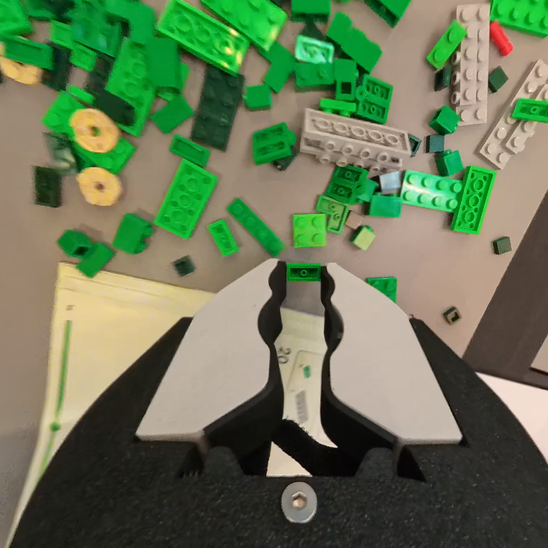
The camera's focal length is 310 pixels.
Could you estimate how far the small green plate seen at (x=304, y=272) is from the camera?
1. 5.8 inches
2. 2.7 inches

1

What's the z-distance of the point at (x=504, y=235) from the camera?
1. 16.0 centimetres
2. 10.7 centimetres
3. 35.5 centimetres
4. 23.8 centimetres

1

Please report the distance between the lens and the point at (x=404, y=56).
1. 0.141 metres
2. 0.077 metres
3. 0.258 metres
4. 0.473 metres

1

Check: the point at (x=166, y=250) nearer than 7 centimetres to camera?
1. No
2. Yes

1

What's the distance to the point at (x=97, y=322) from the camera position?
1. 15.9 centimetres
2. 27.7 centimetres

1

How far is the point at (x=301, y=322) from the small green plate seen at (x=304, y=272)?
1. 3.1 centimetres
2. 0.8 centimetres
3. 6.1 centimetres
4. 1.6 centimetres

1

